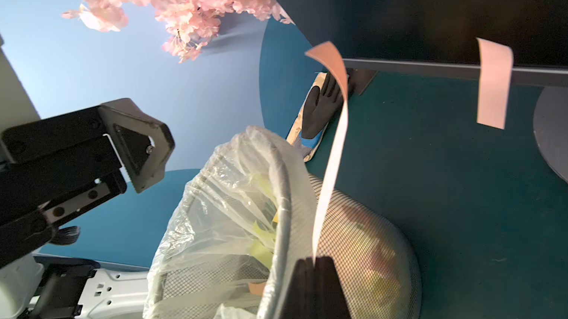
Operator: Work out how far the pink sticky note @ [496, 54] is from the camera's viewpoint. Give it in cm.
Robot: 17.8 centimetres
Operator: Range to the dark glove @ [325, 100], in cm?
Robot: 64.6 centimetres
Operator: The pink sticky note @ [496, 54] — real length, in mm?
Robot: 64 millimetres
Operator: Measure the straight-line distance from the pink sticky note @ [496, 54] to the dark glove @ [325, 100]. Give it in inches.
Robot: 18.7 inches
